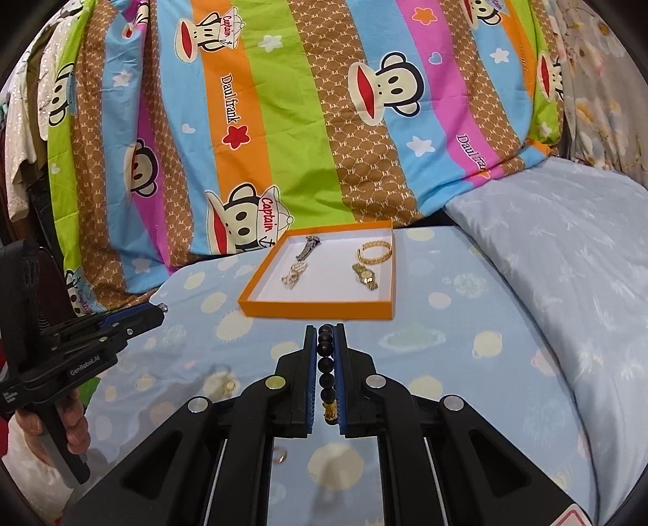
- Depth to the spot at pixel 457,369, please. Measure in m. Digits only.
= 0.212
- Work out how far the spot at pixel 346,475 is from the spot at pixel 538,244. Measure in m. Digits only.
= 0.379
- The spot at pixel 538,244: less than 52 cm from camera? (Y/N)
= Y
